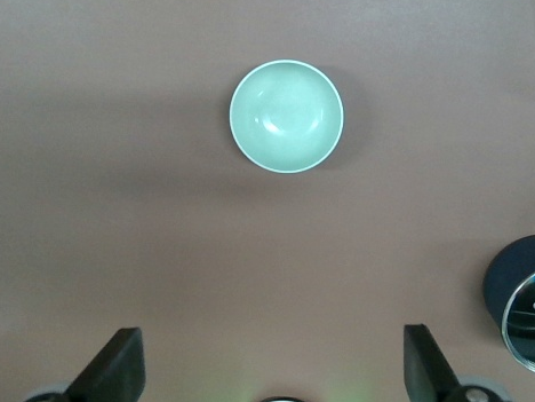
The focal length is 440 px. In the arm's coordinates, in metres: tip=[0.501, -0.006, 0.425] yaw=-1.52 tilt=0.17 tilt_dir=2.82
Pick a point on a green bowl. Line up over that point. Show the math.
Green bowl: at (287, 117)
Where the gripper would land: (313, 128)
Offset right in the picture ≈ -0.033 m
Offset up in the picture ≈ 0.013 m
Picture right, in the arm's axes = (cos(yaw), sin(yaw)) = (cos(-1.52), sin(-1.52)) = (0.051, -0.999)
Picture up, in the arm's axes = (-sin(yaw), cos(yaw)) = (0.999, 0.051)
Move = offset right * picture right + offset up * picture up = -0.033 * (0.051, -0.999) + 0.013 * (0.999, 0.051) = (0.011, 0.034) m
New position = tip + move = (0.501, -0.006) + (0.011, 0.034) = (0.512, 0.028) m
Distance to move = sqrt(0.011^2 + 0.034^2) = 0.036 m
Lined up to begin with (within 0.02 m)? 0.036 >= 0.02, so no
